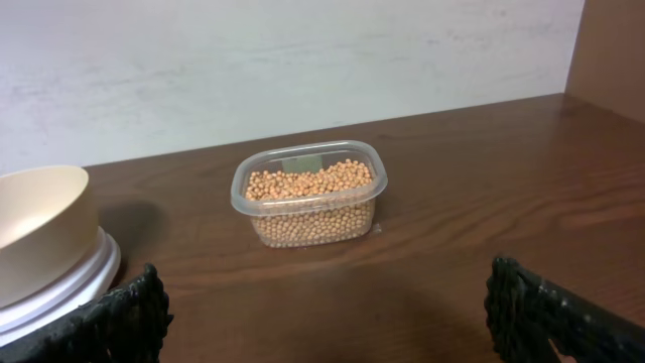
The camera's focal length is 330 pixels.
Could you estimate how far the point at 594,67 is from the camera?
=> Roughly 55.1 cm from the viewpoint.
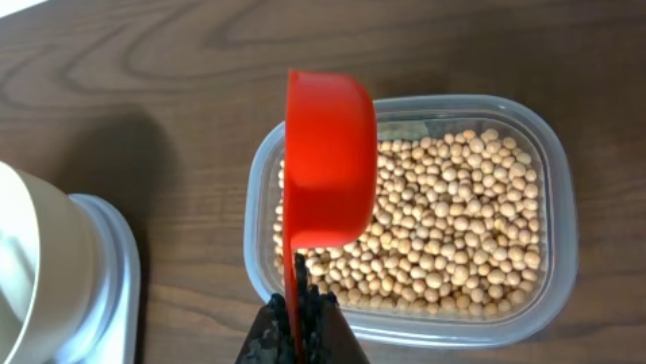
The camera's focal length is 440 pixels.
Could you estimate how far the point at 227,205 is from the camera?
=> Roughly 34.1 cm from the viewpoint.
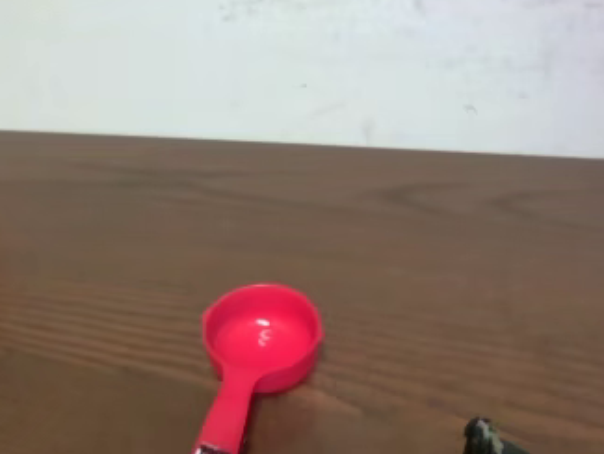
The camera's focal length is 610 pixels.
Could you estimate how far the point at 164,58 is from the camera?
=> Roughly 60.3 cm from the viewpoint.
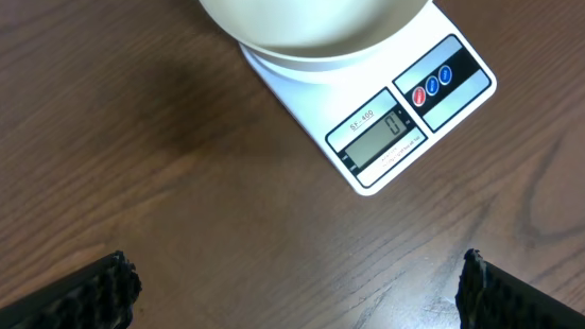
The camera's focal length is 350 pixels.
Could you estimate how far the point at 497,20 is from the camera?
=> Roughly 30.2 cm from the viewpoint.
